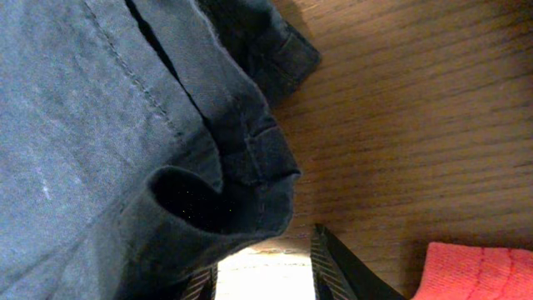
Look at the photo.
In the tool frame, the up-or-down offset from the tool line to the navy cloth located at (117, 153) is 2.3cm up.
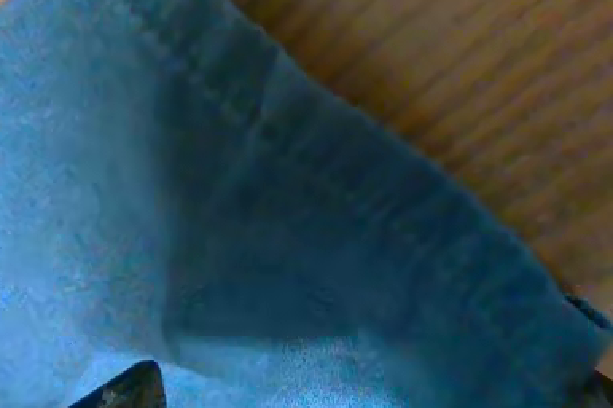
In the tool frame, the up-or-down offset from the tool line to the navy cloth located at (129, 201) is 2.7cm up.
